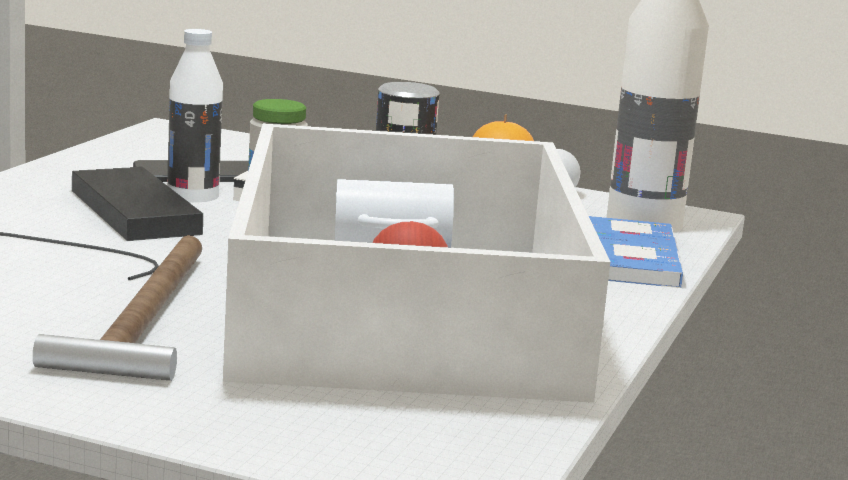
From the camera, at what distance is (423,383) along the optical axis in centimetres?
123.4

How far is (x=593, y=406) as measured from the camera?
1.236 m

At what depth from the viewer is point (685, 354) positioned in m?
3.554

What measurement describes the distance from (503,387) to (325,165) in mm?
426

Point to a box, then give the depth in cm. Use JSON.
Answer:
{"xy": [137, 203], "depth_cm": 160.2}

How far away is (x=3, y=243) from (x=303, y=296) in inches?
17.70

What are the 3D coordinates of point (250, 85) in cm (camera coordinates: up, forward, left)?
(61.2, 608.1, 68.8)

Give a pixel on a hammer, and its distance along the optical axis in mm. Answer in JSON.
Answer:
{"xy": [126, 329], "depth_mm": 1256}

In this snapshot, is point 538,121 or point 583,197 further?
point 538,121

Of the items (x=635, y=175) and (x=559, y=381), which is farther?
(x=635, y=175)

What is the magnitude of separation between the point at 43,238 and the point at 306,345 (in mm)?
433

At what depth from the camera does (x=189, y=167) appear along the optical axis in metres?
1.696

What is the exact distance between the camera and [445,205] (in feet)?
4.872

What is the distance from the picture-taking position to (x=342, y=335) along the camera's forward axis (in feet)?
4.000

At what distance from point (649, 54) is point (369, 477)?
0.753 meters

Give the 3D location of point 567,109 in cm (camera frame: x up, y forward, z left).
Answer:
(51.9, 609.6, -57.0)

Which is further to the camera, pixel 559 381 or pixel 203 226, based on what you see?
pixel 203 226

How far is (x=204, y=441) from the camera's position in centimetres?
111.8

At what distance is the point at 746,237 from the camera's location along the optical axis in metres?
4.530
